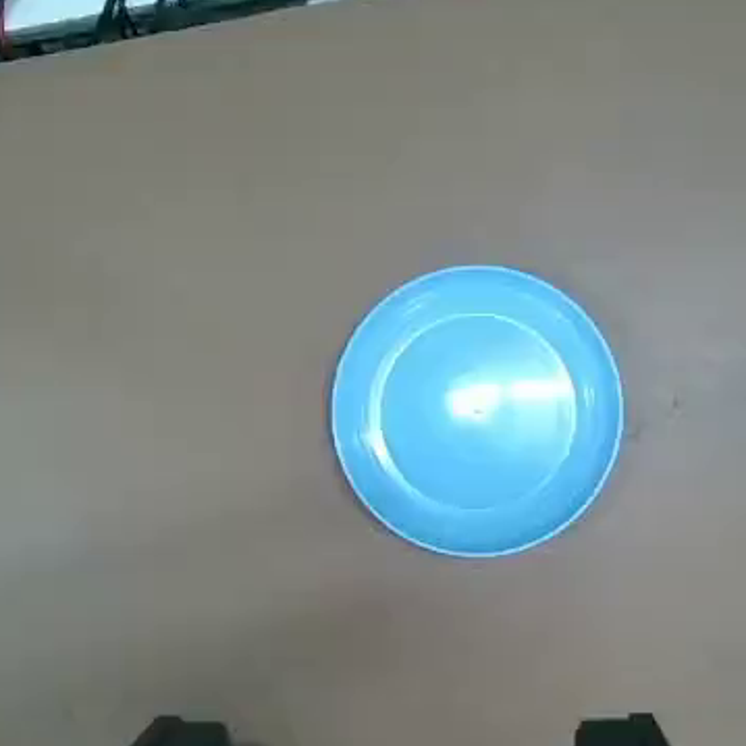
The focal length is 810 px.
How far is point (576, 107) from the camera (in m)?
0.555
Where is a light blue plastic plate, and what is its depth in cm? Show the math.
Location: (478, 400)
Edges: (333, 411), (622, 411)
Size in pixels = 622 - 333 = 289 px
Physical size ≈ 19.7 cm
Depth = focal length × physical size / size in pixels = 810 × 19.7 / 289 = 55.2 cm
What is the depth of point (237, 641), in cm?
58.2
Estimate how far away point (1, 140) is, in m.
0.562
